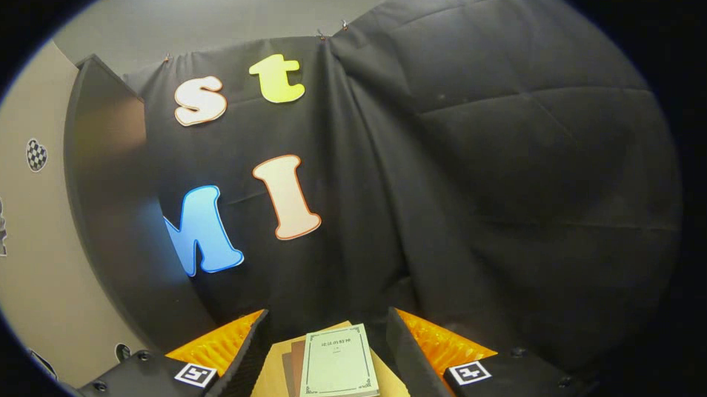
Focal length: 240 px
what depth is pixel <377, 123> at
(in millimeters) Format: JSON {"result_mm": 734}
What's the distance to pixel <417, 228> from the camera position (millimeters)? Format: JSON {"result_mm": 690}
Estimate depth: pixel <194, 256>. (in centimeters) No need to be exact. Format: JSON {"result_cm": 59}
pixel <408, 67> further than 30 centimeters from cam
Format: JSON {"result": true}
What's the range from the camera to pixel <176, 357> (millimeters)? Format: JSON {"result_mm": 59}
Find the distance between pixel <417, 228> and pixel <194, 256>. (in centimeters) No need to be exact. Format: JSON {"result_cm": 69}
